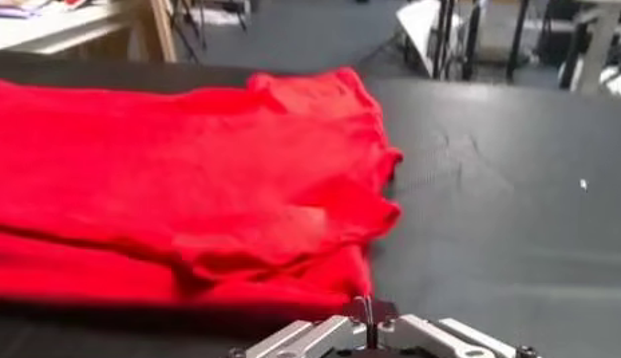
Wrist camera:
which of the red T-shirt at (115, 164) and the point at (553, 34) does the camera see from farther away The point at (553, 34) is the farther one.
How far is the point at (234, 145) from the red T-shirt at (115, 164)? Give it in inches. About 4.0 in, straight-line.
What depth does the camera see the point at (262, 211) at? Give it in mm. It's roughly 317 mm from the lens.
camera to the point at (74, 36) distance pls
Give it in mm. That's 1026 mm.
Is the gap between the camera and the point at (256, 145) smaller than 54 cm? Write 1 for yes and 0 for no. 1
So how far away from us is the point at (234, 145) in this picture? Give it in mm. Roughly 417 mm from the viewpoint.
